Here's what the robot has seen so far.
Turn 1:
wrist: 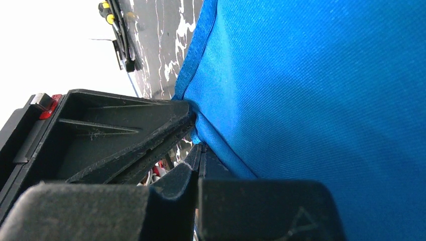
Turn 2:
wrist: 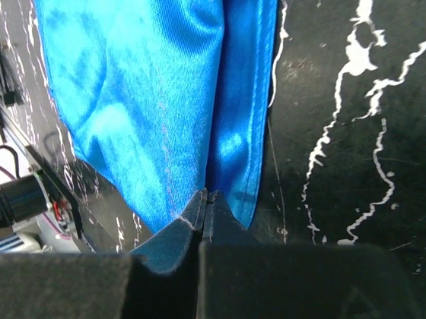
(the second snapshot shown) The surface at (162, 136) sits 16.9 cm from the camera.
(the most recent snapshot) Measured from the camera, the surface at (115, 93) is 22.5 cm away.
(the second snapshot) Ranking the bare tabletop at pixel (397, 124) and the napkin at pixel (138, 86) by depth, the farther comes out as the napkin.
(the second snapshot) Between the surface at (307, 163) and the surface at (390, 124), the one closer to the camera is the surface at (390, 124).
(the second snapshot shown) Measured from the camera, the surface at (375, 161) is 10.4 cm away.
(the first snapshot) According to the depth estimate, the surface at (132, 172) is 13.8 cm from the camera.
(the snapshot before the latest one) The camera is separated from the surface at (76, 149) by 13.3 cm.
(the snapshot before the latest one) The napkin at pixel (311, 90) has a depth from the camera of 6.5 cm.
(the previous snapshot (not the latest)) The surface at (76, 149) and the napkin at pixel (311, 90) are 13.5 cm apart.
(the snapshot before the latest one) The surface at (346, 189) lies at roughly 6.7 cm from the camera.
